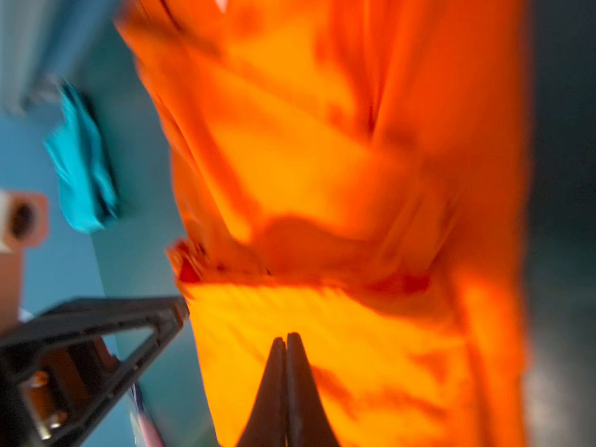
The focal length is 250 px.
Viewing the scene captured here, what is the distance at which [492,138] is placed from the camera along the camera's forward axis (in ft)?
0.275

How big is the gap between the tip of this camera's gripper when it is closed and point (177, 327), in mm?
67

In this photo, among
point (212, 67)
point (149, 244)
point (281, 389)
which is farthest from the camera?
point (149, 244)

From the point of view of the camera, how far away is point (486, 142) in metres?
0.085

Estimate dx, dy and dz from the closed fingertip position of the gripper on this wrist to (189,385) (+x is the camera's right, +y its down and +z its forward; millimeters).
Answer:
(-138, 155, 236)

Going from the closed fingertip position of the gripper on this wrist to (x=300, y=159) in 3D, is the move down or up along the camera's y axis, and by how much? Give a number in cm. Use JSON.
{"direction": "up", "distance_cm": 7.6}

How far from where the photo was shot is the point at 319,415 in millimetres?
63

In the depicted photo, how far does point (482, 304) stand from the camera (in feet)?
0.329

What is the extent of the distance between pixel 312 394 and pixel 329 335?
2.89 inches

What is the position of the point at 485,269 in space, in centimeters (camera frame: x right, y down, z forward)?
(6.7, 1.5, 9.7)

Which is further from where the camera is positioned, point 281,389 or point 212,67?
point 212,67

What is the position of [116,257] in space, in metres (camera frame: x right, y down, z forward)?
(-0.324, 0.056, 0.425)

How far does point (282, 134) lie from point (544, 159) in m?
0.097

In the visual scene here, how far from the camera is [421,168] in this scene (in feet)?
0.320

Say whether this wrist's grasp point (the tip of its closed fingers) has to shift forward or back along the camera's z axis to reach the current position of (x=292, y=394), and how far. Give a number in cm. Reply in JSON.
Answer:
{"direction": "back", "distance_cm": 2.8}

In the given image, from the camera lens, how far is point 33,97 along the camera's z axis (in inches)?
17.38

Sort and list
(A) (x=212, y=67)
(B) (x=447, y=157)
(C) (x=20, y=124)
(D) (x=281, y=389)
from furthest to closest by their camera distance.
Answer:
(C) (x=20, y=124)
(A) (x=212, y=67)
(B) (x=447, y=157)
(D) (x=281, y=389)

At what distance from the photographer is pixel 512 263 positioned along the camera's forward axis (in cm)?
9.2

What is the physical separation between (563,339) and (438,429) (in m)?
0.065

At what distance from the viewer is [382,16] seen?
0.293 feet

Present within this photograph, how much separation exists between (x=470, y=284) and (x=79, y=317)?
0.169m

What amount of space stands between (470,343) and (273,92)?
0.134 m

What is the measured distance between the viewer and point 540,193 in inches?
3.23

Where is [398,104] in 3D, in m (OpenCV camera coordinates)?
(0.037, -0.042, 0.095)

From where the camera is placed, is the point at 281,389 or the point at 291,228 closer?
the point at 281,389

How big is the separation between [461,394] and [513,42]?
121 millimetres

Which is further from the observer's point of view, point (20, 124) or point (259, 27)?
point (20, 124)
